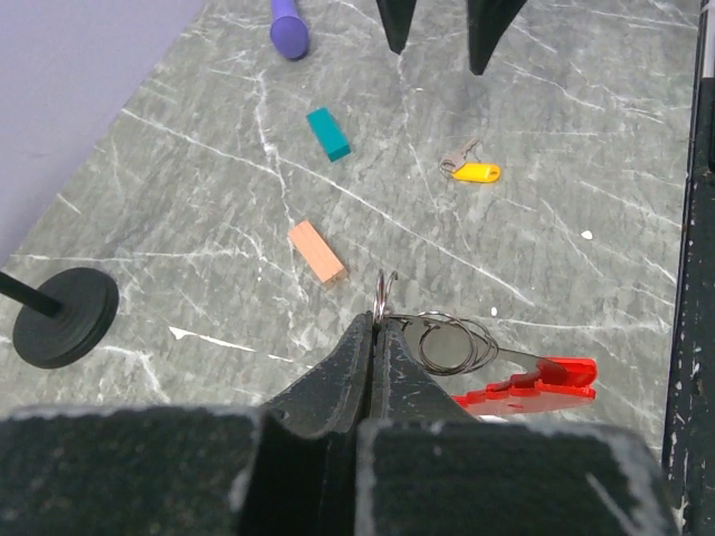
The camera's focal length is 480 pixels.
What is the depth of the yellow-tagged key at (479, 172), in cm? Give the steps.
Real span ~ 4.5 cm
Endpoints: (454, 170), (500, 174)
Apparent span = sqrt((500 - 454)**2 + (174 - 170)**2) = 46 px
Depth = focal length * real span / apparent span = 480 * 4.5 / 46 = 47.0 cm
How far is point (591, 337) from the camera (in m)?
0.372
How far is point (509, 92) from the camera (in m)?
0.520
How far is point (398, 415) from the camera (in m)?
0.077
